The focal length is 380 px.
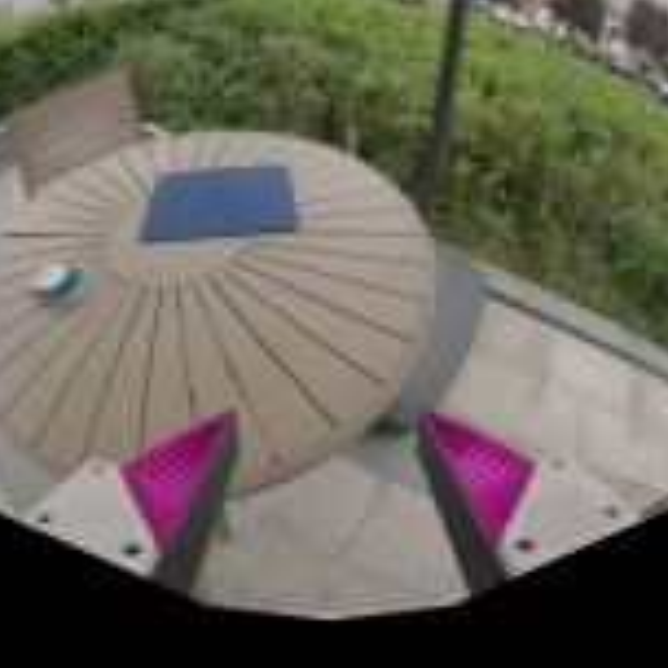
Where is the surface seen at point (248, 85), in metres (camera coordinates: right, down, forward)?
(-0.505, -1.420, 1.854)

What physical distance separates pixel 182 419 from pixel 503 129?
59.90 inches

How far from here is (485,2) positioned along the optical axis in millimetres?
913

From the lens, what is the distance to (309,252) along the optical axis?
20.94 inches

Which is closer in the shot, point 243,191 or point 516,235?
point 243,191

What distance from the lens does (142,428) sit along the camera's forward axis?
35.7cm

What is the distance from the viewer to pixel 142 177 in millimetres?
633

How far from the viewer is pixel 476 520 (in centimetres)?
8.5

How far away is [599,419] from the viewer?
123.6 centimetres

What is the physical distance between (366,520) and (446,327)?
0.71 m

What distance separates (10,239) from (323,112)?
1677 mm

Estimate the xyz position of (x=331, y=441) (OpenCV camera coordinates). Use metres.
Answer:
(-0.002, 0.108, 0.373)

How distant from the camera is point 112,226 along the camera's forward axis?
53.7 cm

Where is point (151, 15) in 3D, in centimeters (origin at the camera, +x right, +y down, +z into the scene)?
(-147.5, -243.2, 196.6)

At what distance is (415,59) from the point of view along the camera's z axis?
139.1cm

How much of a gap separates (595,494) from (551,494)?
14 millimetres

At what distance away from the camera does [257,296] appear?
475 millimetres

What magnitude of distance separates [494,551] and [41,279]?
23.02 inches

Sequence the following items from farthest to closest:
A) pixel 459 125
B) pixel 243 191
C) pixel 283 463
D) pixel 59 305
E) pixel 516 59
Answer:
1. pixel 459 125
2. pixel 516 59
3. pixel 243 191
4. pixel 59 305
5. pixel 283 463

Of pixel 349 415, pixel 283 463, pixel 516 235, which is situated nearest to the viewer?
pixel 283 463

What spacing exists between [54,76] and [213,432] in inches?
147.08

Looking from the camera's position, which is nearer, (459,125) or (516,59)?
(516,59)

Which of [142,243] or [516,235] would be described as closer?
[142,243]
